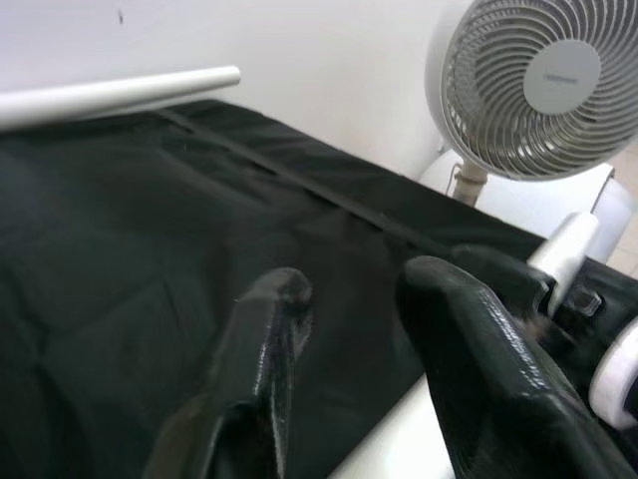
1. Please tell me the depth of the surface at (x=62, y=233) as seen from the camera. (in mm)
From the viewpoint of this photo, the surface at (x=62, y=233) is 312mm away.
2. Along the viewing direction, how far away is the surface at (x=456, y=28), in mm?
The surface at (x=456, y=28) is at a depth of 498mm.
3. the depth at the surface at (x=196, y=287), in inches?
The camera is separated from the surface at (x=196, y=287) by 11.3in.
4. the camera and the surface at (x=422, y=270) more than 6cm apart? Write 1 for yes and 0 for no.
1
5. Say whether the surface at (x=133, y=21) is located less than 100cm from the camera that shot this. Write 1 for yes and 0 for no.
1
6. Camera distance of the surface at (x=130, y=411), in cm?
The camera sees the surface at (x=130, y=411) at a depth of 21.2cm.
